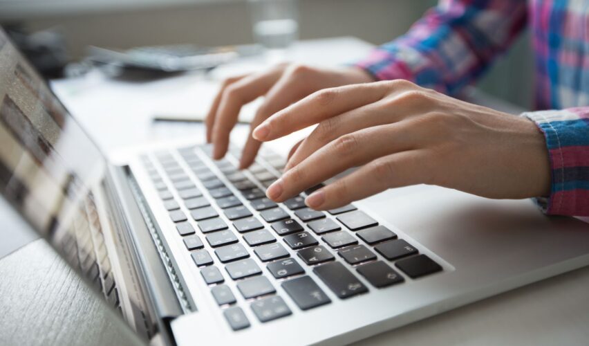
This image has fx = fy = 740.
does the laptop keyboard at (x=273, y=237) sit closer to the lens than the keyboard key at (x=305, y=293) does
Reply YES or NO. NO.
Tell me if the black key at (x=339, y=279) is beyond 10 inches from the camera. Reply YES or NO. YES.
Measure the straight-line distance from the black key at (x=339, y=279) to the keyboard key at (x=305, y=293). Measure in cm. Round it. 2 centimeters.
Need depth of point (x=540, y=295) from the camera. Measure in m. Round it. 0.37 meters.
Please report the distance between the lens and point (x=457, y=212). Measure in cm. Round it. 43 centimeters.
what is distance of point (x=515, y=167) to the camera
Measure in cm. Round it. 41 centimeters.
